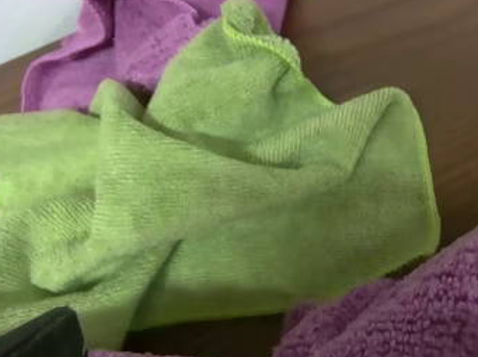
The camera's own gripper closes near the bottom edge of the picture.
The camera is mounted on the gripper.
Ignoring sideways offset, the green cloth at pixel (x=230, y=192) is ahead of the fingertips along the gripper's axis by 91 mm.
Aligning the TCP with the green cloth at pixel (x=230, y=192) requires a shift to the left.
